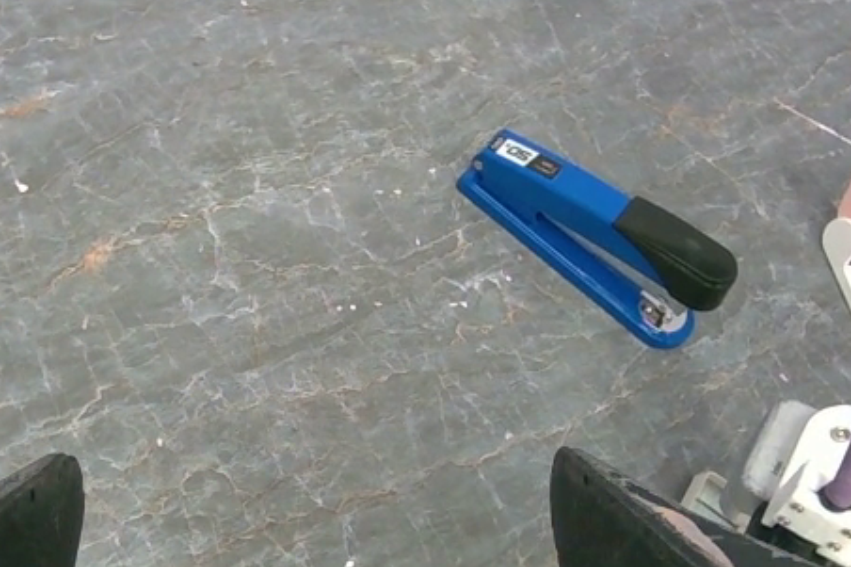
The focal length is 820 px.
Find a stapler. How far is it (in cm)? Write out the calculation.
Pixel: (595, 230)
Endpoints: (494, 140), (704, 312)
Size in the image = sqrt((704 - 494)**2 + (312 - 140)**2) = 271 px
Real size ~ 14.0 cm
Distance from the camera = focal length * real size / size in the image = 820 * 14.0 / 271 = 42.4 cm
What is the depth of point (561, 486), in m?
0.143
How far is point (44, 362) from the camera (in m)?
0.394
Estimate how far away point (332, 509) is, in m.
0.389
